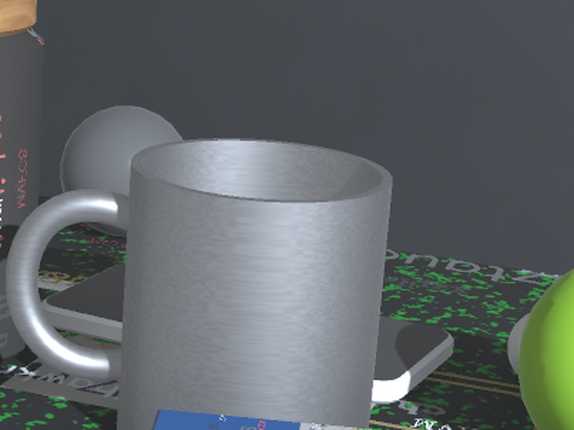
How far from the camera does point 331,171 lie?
545 millimetres

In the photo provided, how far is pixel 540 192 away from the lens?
1.029 m

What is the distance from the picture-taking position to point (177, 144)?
21.18 inches

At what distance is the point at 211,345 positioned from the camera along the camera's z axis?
0.490m

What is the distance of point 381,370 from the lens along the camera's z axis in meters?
0.581

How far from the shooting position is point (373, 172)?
1.729 ft

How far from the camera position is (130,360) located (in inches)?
20.18

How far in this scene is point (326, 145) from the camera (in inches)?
41.74
